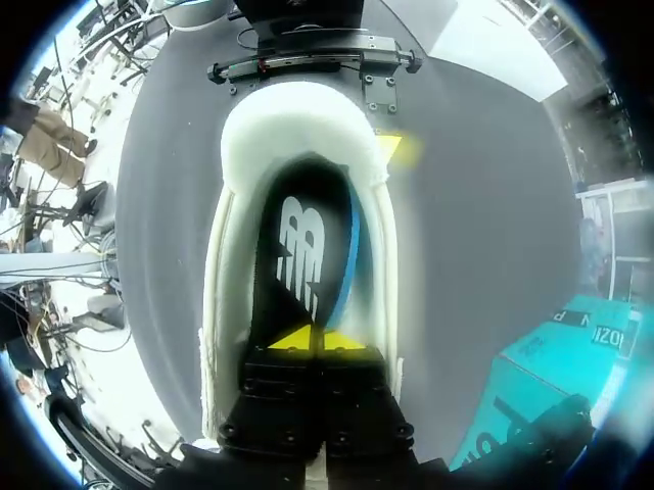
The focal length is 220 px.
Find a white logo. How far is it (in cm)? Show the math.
Position in the image: (302, 237)
Endpoints: (282, 257), (322, 260)
Span in the image = √((322 − 282)² + (260 − 257)²) = 40 px
True span ≈ 2.1 cm
Distance from the camera = focal length × true span ÷ span in the image = 220 × 2.1 ÷ 40 = 11.6 cm
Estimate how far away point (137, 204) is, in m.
0.156
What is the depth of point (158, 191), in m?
0.156
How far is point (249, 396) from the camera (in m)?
0.061
